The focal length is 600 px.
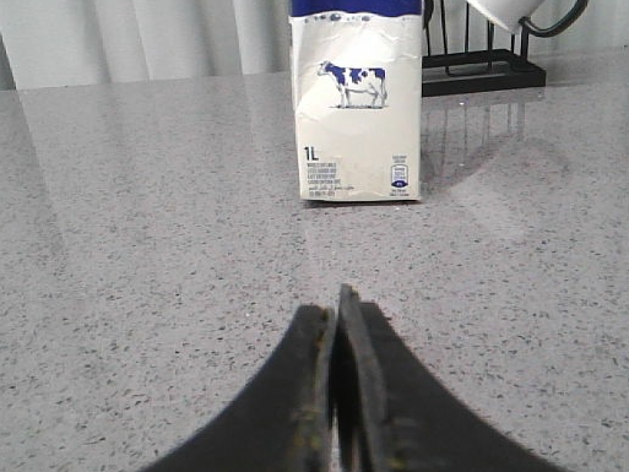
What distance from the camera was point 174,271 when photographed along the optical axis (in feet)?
1.038

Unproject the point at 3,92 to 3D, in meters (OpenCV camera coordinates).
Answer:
(-0.395, -0.183, 0.774)

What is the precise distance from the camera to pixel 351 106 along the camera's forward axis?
0.335m

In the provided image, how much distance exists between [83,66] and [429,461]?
0.788 meters

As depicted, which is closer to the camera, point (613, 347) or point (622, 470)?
point (622, 470)

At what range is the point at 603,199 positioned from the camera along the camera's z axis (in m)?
0.344

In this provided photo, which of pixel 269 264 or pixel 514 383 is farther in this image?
pixel 269 264

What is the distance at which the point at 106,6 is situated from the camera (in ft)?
2.399

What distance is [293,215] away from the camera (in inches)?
14.38

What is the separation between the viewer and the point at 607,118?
18.65 inches

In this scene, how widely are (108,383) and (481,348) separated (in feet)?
0.481

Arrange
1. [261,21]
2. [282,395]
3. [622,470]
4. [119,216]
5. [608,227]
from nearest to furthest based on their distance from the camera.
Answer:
[282,395] → [622,470] → [608,227] → [119,216] → [261,21]

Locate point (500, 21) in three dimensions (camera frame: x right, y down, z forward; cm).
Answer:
(16.7, -19.3, 52.9)

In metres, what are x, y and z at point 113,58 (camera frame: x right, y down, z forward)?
(-0.254, -0.225, 0.762)

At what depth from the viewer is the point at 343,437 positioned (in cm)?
10.6

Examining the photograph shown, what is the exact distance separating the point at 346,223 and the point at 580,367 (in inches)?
6.24

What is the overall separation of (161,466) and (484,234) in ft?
0.910

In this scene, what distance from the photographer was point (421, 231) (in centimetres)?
33.0

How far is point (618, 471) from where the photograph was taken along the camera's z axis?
0.597 ft

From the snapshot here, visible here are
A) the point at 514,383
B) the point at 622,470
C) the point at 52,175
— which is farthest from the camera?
the point at 52,175

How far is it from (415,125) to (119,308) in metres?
0.184

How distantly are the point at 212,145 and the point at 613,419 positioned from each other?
38.2 centimetres

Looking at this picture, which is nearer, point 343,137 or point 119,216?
point 343,137
